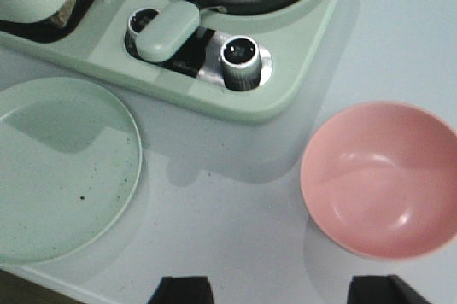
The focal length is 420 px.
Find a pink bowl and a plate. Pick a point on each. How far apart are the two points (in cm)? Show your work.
Pink bowl: pixel (388, 179), depth ≈ 37.4 cm
Plate: pixel (71, 149), depth ≈ 40.3 cm
Offset in the image plane ≈ 29.6 cm
Depth offset = 40.3 - 37.4 = 2.9 cm
Straight-line distance = sqrt(offset in the image plane^2 + depth offset^2) = sqrt(29.6^2 + 2.9^2) = 29.7 cm
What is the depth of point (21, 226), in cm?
38.1
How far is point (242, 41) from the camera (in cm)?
34.5
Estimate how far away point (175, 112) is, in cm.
41.8
